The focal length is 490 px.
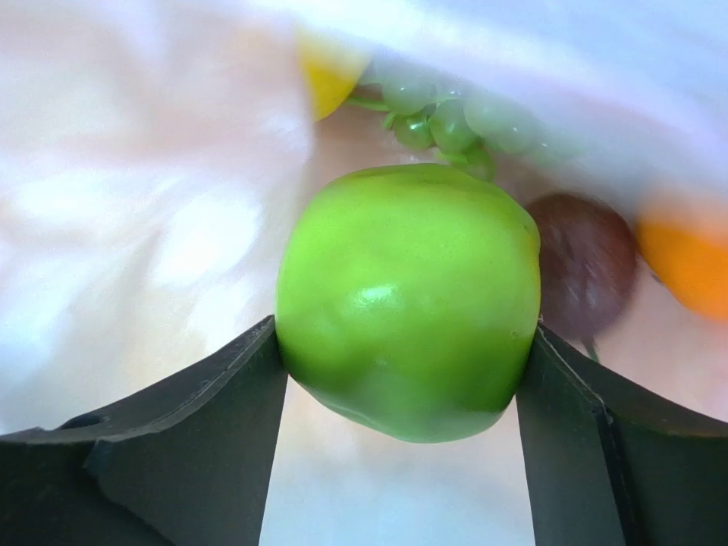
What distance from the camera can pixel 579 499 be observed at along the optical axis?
83 mm

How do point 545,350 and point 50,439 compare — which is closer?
point 50,439

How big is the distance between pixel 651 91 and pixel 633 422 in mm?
163

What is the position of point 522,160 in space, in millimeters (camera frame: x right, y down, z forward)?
(66, -47, 198)

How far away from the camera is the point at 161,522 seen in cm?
7.2

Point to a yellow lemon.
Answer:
(327, 76)

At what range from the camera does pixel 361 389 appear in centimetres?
11.1

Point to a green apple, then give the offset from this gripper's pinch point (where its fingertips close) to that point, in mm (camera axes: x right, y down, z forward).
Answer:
(409,298), offset (0, -11, -45)

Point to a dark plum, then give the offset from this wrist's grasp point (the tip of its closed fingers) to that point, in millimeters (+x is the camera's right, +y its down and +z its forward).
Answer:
[585,264], offset (77, -20, 36)

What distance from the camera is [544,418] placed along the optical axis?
10.2cm

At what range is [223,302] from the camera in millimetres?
253

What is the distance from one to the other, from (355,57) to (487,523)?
0.261 meters

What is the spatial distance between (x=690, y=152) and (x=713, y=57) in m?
0.040

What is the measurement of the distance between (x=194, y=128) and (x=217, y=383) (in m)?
0.163

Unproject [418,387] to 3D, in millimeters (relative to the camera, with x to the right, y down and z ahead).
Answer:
(12, 26, 109)

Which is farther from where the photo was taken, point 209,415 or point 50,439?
point 209,415

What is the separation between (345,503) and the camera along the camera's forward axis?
0.932ft

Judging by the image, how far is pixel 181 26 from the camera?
8.30 inches

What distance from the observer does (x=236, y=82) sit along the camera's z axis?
216 mm

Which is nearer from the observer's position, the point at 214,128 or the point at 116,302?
the point at 214,128
